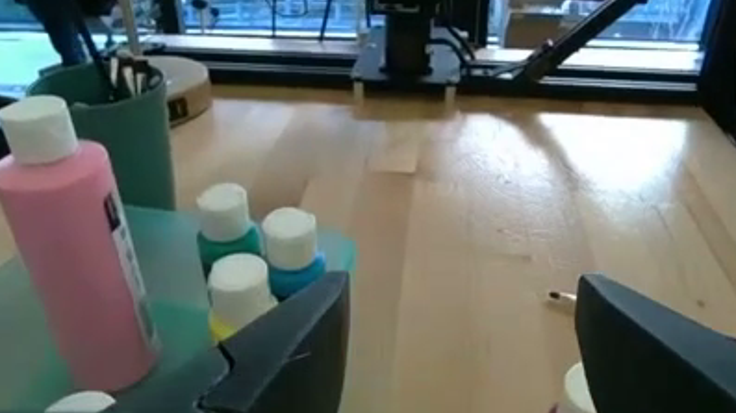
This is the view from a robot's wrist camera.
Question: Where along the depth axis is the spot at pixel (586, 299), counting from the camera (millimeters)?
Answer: 99 mm.

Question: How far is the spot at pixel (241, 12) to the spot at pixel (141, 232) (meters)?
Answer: 2.685 m.

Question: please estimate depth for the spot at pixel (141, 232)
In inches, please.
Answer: 15.3 in.

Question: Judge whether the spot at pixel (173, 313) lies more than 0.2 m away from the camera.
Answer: Yes.

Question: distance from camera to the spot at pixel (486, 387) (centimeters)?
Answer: 34.3 cm.

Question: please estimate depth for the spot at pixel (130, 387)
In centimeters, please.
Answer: 34.6 cm.

